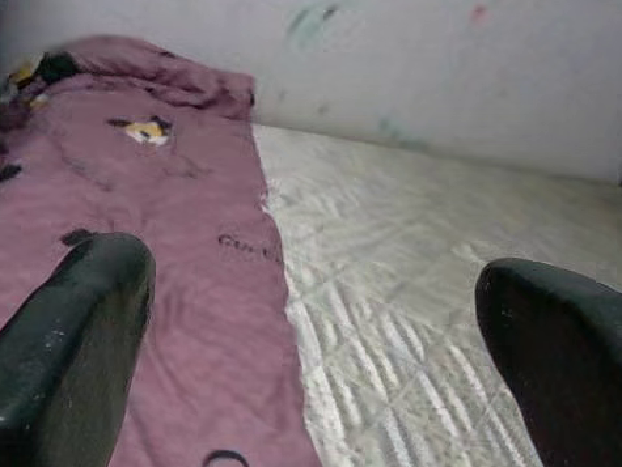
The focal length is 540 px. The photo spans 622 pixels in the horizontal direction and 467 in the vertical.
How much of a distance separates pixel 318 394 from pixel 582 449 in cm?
58.1

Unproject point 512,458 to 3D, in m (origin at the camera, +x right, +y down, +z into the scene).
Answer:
(0.235, 0.264, 0.628)

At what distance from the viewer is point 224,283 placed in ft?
2.367

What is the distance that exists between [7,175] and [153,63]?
0.505 m

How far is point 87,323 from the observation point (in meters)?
0.068

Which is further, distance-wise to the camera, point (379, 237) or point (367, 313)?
point (379, 237)

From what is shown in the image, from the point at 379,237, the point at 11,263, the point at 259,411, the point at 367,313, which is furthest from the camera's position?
the point at 379,237

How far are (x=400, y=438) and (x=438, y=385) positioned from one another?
12.2 centimetres

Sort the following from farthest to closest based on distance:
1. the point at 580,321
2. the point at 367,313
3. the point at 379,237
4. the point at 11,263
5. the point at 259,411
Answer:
the point at 379,237 → the point at 367,313 → the point at 11,263 → the point at 259,411 → the point at 580,321

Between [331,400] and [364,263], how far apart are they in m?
0.335

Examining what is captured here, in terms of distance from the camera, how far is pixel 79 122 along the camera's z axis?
1034 millimetres

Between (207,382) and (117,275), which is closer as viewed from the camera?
(117,275)

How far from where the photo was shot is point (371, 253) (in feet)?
3.155

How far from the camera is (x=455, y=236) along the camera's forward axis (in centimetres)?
111.9

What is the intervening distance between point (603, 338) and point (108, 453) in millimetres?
73

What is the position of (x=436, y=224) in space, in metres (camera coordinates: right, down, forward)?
(0.266, -0.019, 1.148)

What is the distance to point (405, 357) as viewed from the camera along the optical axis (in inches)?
28.85

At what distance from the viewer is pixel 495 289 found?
3.90 inches

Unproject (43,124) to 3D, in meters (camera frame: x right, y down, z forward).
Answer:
(-0.516, -0.210, 1.000)

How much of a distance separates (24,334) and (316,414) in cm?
57.7

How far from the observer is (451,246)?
1070 millimetres

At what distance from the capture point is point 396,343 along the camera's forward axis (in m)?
0.755

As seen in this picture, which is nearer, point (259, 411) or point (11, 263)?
point (259, 411)
